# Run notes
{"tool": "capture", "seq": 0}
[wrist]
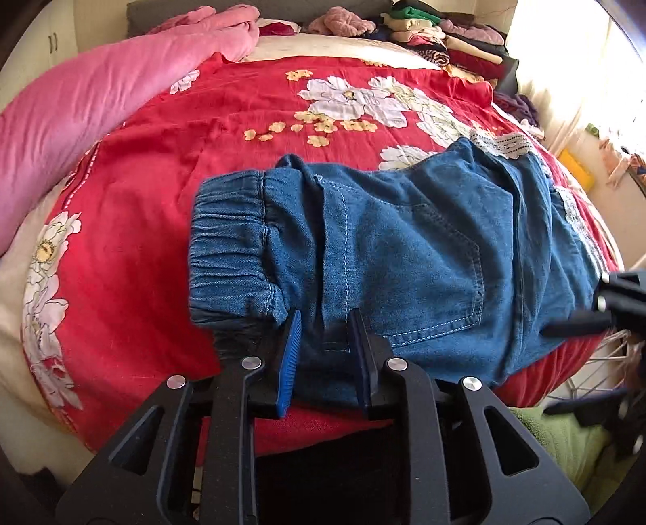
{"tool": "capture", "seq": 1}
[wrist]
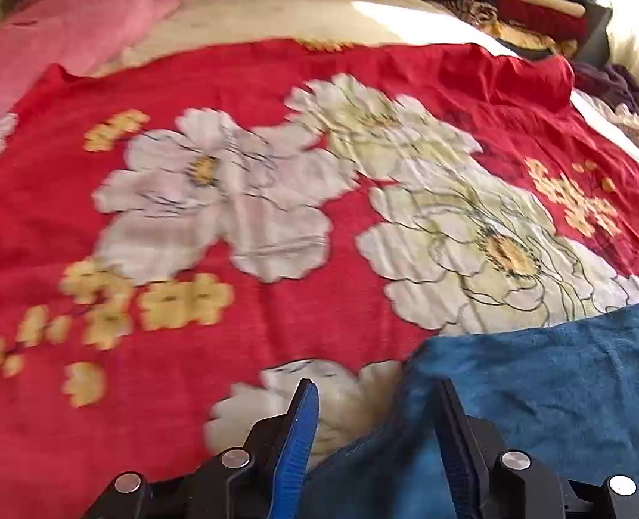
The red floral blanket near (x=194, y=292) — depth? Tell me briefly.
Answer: Approximately 6.5 inches.
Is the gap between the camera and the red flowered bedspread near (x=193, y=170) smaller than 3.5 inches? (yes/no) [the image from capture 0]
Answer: no
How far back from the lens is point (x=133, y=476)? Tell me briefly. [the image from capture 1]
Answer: Maybe 2.6 inches.
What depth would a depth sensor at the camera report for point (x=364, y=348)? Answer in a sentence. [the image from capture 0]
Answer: It's about 3.4 inches away.
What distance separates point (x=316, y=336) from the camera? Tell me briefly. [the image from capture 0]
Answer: Maybe 4.4 inches.
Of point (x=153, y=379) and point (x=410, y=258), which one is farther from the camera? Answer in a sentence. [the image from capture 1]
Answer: That's point (x=410, y=258).
